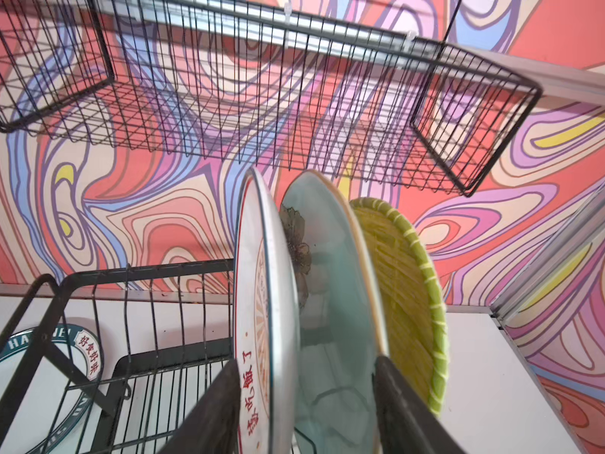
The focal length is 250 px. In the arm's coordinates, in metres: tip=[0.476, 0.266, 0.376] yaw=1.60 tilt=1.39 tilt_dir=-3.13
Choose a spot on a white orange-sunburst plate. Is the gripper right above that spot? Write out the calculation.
White orange-sunburst plate: pixel (254, 314)
Where the gripper would land: (300, 371)
Error right in the image ≈ -0.027 m
Error up in the image ≈ 0.070 m
Image right, in the arm's axes = (cos(yaw), sin(yaw)) = (cos(1.60), sin(1.60)) = (-0.029, 1.000)
Image up, in the arm's axes = (-sin(yaw), cos(yaw)) = (-1.000, -0.029)
Move = error right * image right + error up * image up = -0.027 * (-0.029, 1.000) + 0.070 * (-1.000, -0.029) = (-0.069, -0.029) m
New position = tip + move = (0.476, 0.266) + (-0.069, -0.029) = (0.407, 0.237) m
Distance to move = sqrt((-0.069)^2 + (-0.029)^2) = 0.075 m
Lined up (within 0.02 m)? 0.075 >= 0.02, so no
